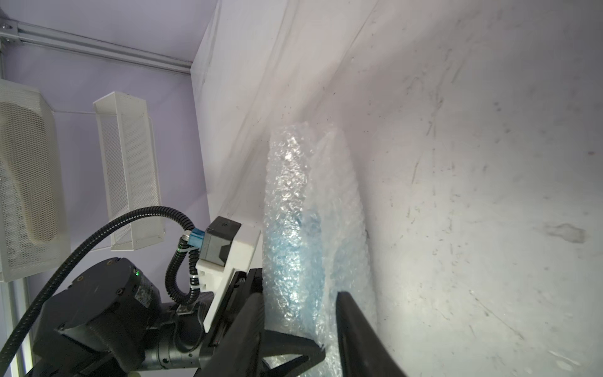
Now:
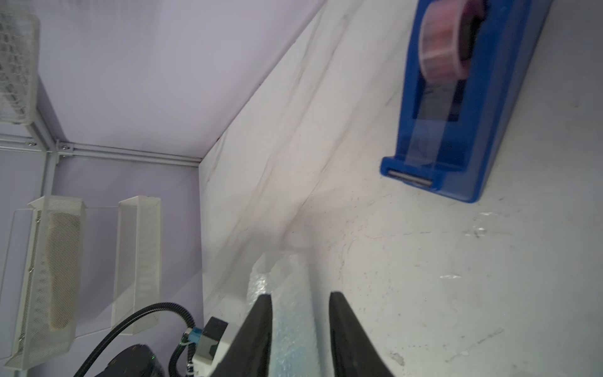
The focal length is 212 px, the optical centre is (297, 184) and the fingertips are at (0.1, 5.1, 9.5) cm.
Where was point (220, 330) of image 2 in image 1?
[232, 229]
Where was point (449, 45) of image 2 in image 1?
out of view
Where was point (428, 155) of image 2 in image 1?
out of view
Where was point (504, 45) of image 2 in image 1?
out of view
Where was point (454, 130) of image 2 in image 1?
out of view
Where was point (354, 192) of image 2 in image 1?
out of view
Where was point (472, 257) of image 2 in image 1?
out of view
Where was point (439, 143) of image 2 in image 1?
out of view
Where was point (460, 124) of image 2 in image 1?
out of view
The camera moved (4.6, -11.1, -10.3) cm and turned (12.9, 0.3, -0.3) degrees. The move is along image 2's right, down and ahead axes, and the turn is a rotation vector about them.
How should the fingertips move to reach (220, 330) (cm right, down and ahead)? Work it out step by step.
Same point in image 1: (232, 229)
Lens distortion: small, but non-square pixels can throw off triangulation
Estimated depth ≈ 27.6 cm
Right of the camera ≈ -10.1 cm
Down from the camera ≈ 17.8 cm
From the fingertips = (right, down, depth) - fingertips = (-10.1, 17.8, 27.6) - (0.1, 5.1, 9.5) = (-10.2, 12.7, 18.1) cm
Would the fingertips close on that exact spot? no
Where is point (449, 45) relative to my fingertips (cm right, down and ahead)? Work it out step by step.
Same point in image 1: out of view, so can't triangulate
Estimated depth ≈ 12.2 cm
Right of the camera ≈ 8.8 cm
Down from the camera ≈ -7.5 cm
From the fingertips = (right, down, depth) - fingertips = (8.8, -7.5, 12.2) - (0.1, 5.1, 9.5) = (8.7, -12.6, 2.7) cm
Would the fingertips close on that exact spot? no
